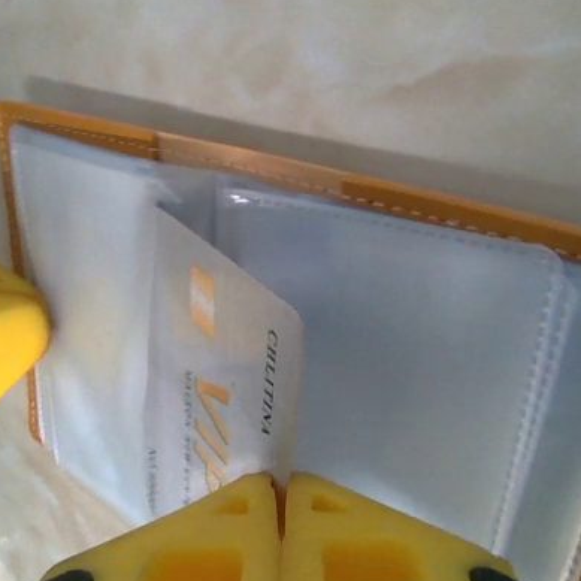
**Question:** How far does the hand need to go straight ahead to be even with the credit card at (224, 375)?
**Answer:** 2.0 cm

